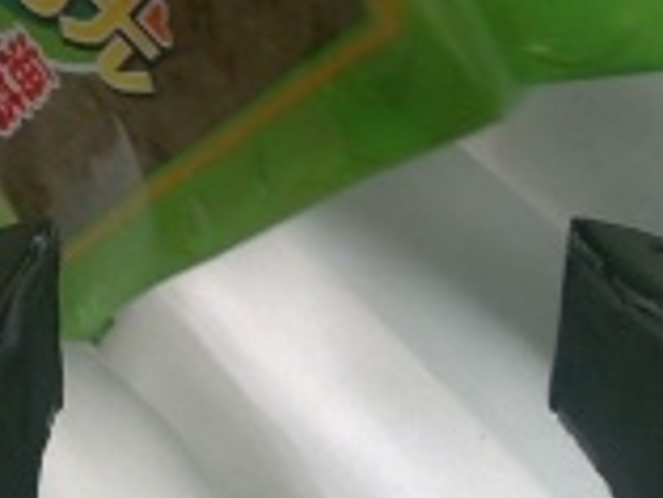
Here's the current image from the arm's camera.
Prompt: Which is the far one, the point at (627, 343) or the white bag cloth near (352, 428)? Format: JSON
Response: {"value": "white bag cloth near (352, 428)"}

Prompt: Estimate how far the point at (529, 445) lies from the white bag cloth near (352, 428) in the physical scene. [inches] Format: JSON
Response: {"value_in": 1.7}

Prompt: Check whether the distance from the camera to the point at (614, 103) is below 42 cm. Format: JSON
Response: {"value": true}

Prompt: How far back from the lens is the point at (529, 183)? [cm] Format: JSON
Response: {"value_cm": 22.9}

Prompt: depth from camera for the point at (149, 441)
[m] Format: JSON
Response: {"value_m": 0.200}

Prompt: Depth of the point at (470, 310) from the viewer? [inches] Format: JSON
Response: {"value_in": 9.7}

